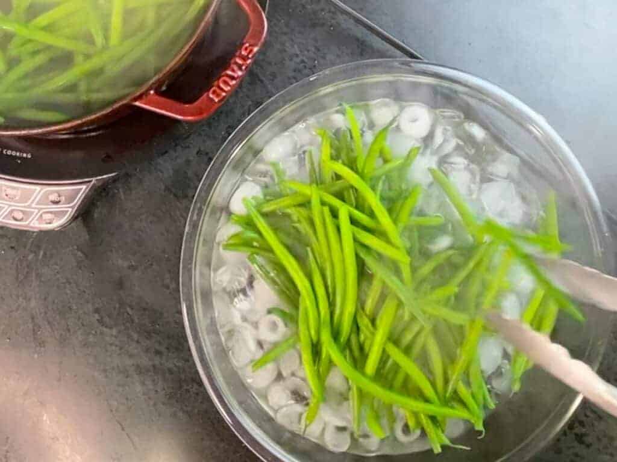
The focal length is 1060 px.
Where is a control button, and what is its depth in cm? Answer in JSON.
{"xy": [59, 196], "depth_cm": 72.0}
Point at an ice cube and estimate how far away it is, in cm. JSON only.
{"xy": [502, 202], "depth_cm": 69.2}
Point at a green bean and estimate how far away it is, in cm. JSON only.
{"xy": [387, 392], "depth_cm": 63.9}
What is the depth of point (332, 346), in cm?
64.1
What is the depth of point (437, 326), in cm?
65.5
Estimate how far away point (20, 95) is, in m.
0.68
